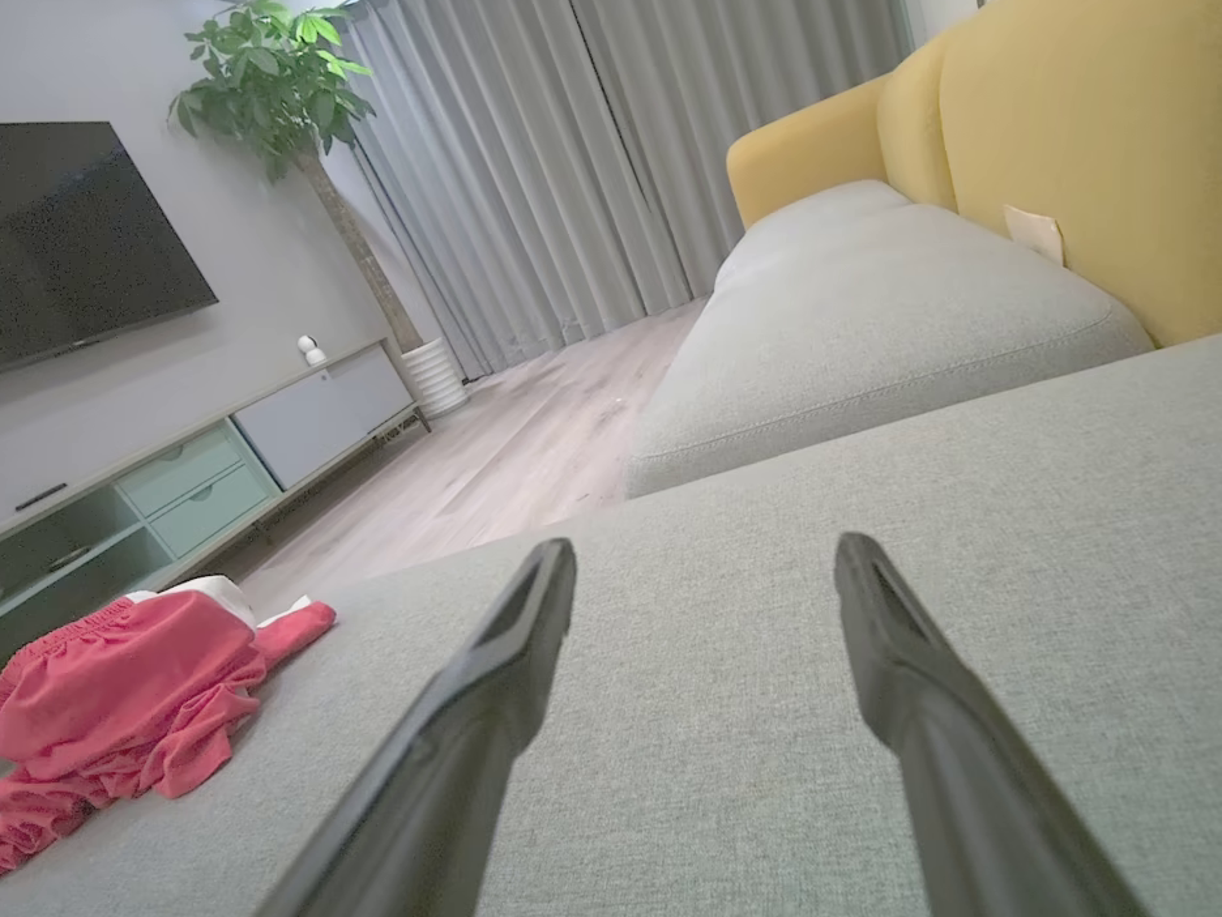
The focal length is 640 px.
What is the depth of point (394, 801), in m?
0.063
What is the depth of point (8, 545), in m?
1.684
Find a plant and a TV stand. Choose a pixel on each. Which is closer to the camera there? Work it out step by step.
Plant: pixel (277, 75), depth ≈ 275.6 cm
TV stand: pixel (119, 506), depth ≈ 188.1 cm
Depths: 188.1 < 275.6
Closer to the camera: TV stand
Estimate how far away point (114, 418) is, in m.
2.234
